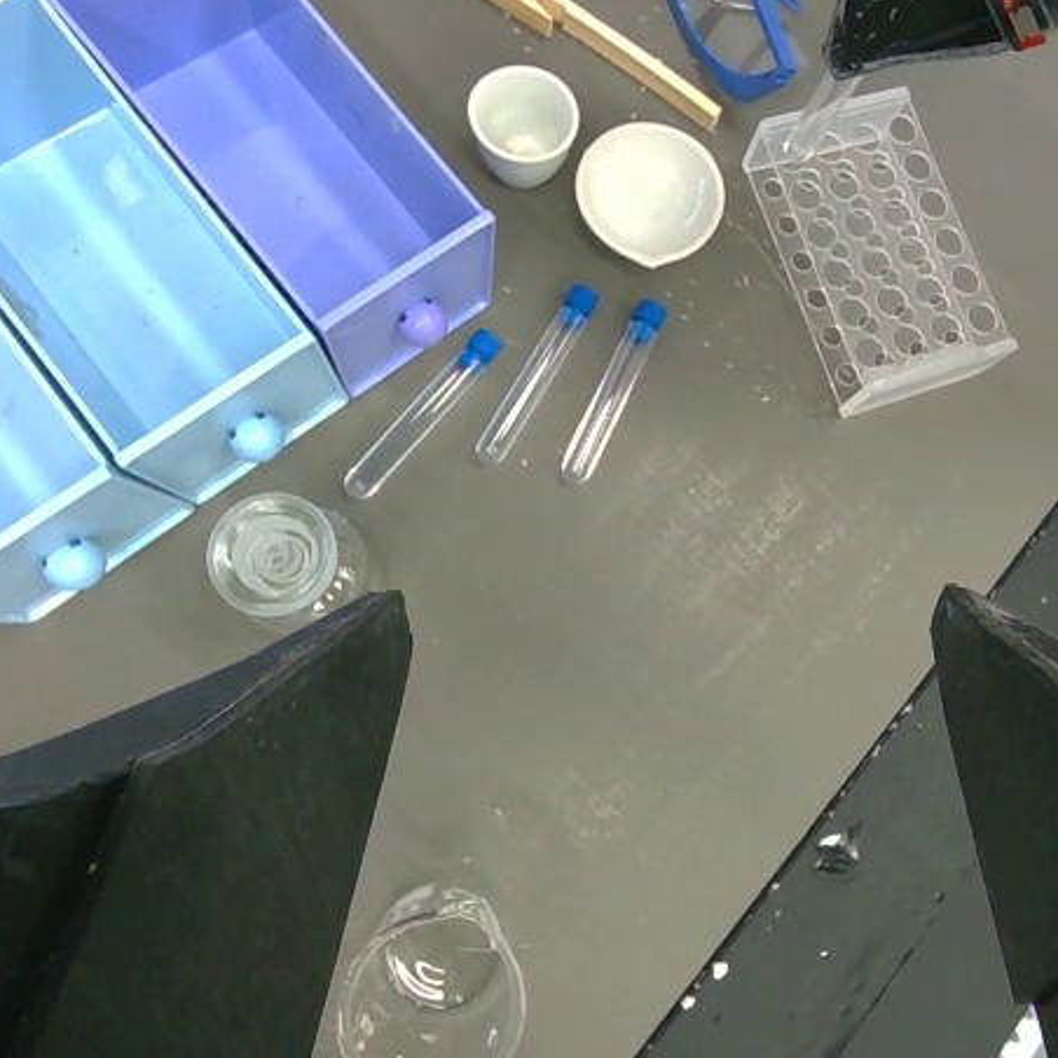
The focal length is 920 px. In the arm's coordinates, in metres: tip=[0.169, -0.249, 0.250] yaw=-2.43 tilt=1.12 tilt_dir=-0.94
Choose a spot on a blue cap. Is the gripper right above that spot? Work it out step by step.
Blue cap: at (651, 314)
Going straight down, the gripper lands at: (576, 681)
Offset right in the picture ≈ 0.028 m
Offset up in the picture ≈ 0.157 m
Picture right, in the arm's axes = (cos(yaw), sin(yaw)) = (cos(-2.43), sin(-2.43)) = (-0.757, -0.653)
Picture up, in the arm's axes = (-sin(yaw), cos(yaw)) = (0.653, -0.757)
Move = offset right × picture right + offset up × picture up = 0.028 × (-0.757, -0.653) + 0.157 × (0.653, -0.757) = (0.081, -0.137) m
Target = tip + move = (0.169, -0.249) + (0.081, -0.137) = (0.250, -0.386) m
Length of the move = √(0.081² + (-0.137)²) = 0.159 m
Lined up (within 0.02 m)? 0.159 ≥ 0.02, so no
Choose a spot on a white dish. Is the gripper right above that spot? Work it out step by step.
White dish: at (651, 190)
Going straight down, the gripper lands at: (576, 681)
Offset right in the picture ≈ 0.027 m
Offset up in the picture ≈ 0.213 m
Picture right, in the arm's axes = (cos(yaw), sin(yaw)) = (cos(-2.43), sin(-2.43)) = (-0.757, -0.653)
Picture up, in the arm's axes = (-sin(yaw), cos(yaw)) = (0.653, -0.757)
Move = offset right × picture right + offset up × picture up = 0.027 × (-0.757, -0.653) + 0.213 × (0.653, -0.757) = (0.119, -0.179) m
Target = tip + move = (0.169, -0.249) + (0.119, -0.179) = (0.288, -0.428) m
Length of the move = √(0.119² + (-0.179)²) = 0.215 m
Lined up (within 0.02 m)? 0.215 ≥ 0.02, so no
